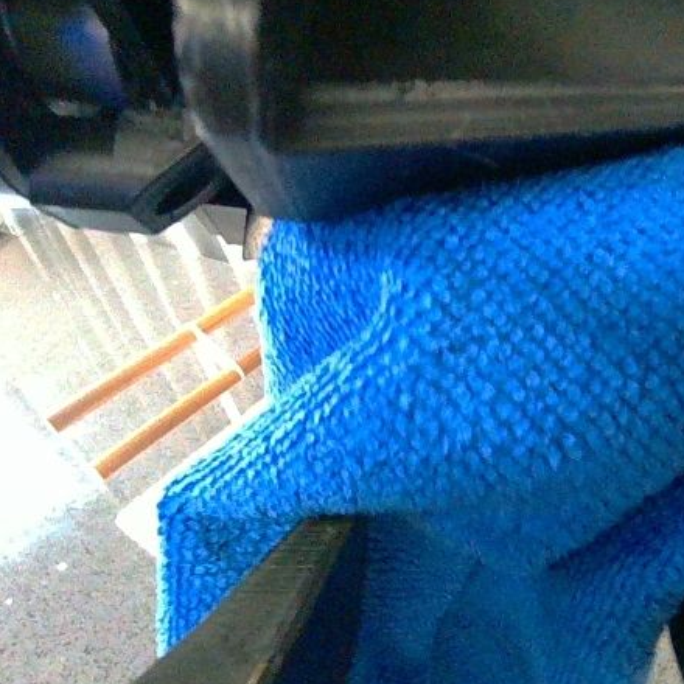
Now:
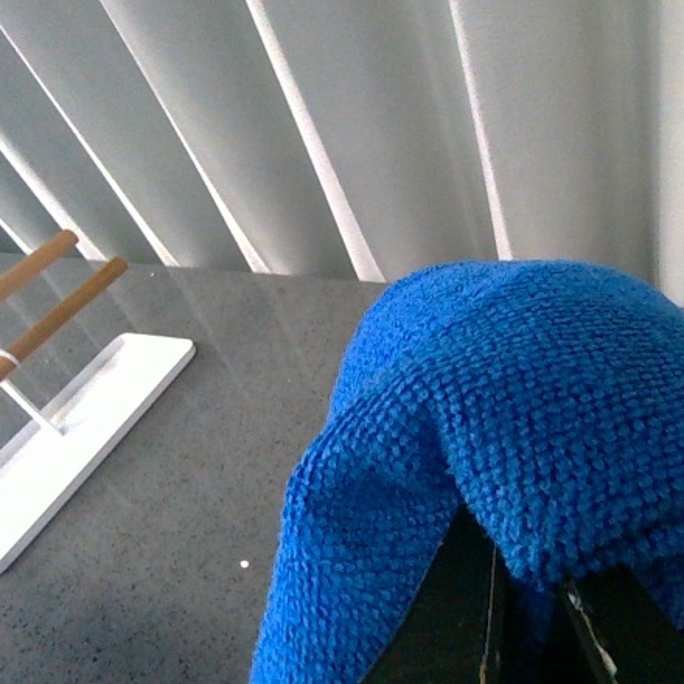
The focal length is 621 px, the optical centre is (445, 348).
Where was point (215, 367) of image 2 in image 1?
hidden
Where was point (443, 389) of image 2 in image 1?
moved
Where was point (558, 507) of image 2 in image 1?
on the gripper
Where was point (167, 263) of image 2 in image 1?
hidden
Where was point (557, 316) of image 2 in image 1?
moved
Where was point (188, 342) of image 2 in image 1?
hidden
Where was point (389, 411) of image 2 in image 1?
moved
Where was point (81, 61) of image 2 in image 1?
hidden
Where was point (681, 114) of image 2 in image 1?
out of view
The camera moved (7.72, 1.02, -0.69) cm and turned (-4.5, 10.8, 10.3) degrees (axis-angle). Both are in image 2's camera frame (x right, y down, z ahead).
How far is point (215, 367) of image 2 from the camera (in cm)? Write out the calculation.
In image 1: hidden, so can't triangulate
Estimated depth ~ 58.3 cm
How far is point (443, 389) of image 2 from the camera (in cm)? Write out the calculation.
In image 1: it moved, so can't triangulate
Estimated depth ~ 8.4 cm
